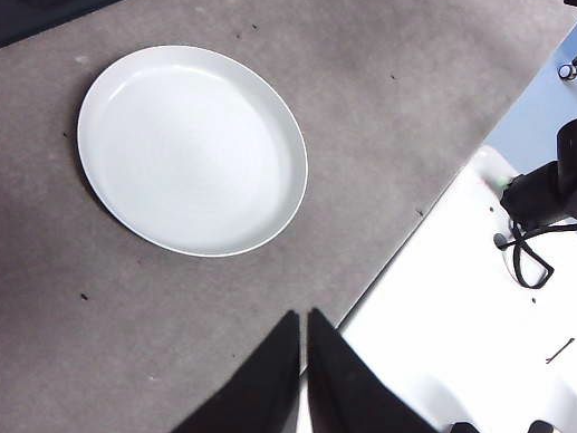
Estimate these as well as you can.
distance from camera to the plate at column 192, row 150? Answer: It's roughly 422 mm from the lens.
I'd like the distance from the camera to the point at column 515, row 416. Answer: Somewhere near 477 mm.
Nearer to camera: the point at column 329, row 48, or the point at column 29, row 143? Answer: The point at column 29, row 143 is the nearer one.
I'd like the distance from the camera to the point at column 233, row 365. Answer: Maybe 382 mm.
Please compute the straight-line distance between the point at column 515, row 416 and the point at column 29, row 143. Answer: approx 477 mm
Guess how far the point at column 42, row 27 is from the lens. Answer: 402 mm from the camera.
